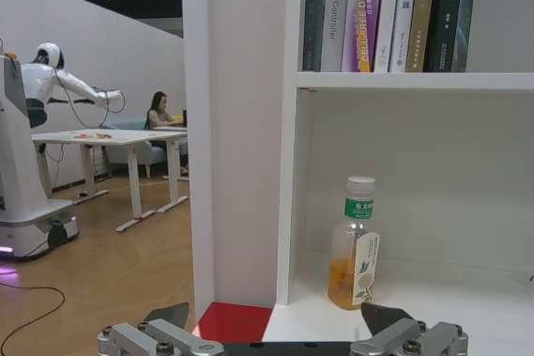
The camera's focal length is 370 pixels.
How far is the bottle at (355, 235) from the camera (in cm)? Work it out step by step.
Actual size ≈ 20.4 cm
Edge pixels: (347, 309), (363, 177)
Size in the image = √((363 − 347)² + (309 − 177)²) = 133 px
Distance from the camera = focal length × actual size ÷ size in the image = 370 × 20.4 ÷ 133 = 56.8 cm
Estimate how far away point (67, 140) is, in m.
3.02
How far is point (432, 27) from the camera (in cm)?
47.0
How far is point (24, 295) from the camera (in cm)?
205.1
